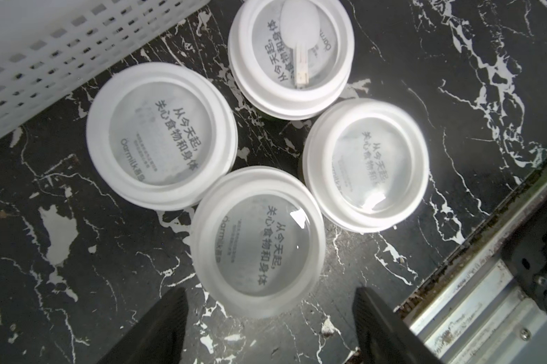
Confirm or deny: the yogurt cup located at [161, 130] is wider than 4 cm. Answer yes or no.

Yes

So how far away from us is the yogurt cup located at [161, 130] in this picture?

Approximately 12.2 cm

